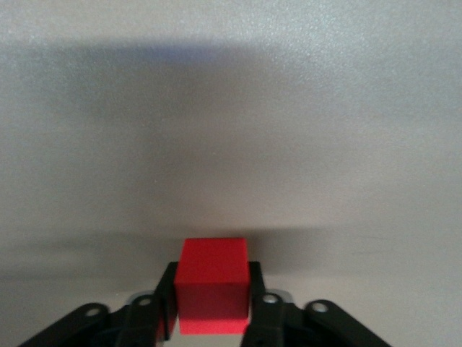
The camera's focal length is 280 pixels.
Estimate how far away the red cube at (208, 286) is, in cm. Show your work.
True size ≈ 3.4 cm
Endpoints: (175, 286), (249, 286)
Apparent size = 249 - 175 = 74 px
Distance from the camera = focal length · true size / apparent size = 280 · 3.4 / 74 = 12.9 cm
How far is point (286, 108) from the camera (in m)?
0.129
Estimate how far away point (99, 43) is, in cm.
11.8
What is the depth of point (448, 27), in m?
0.118
